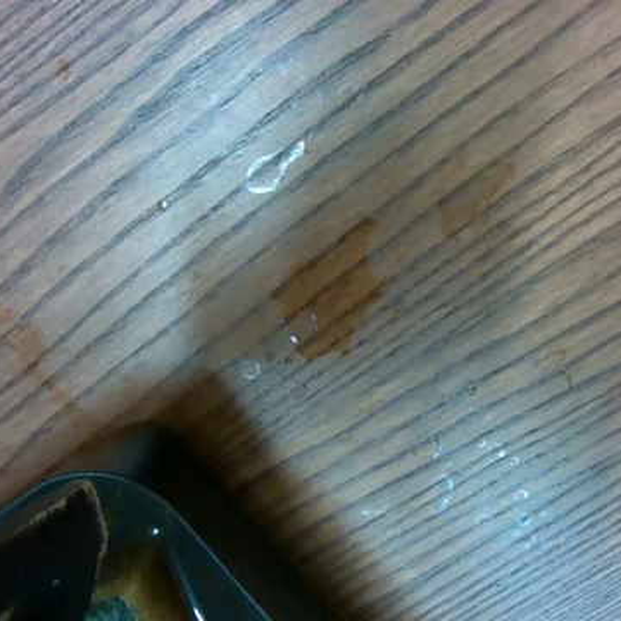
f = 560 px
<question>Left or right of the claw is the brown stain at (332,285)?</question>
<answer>left</answer>
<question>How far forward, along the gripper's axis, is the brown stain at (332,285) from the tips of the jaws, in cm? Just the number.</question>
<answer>8.9</answer>
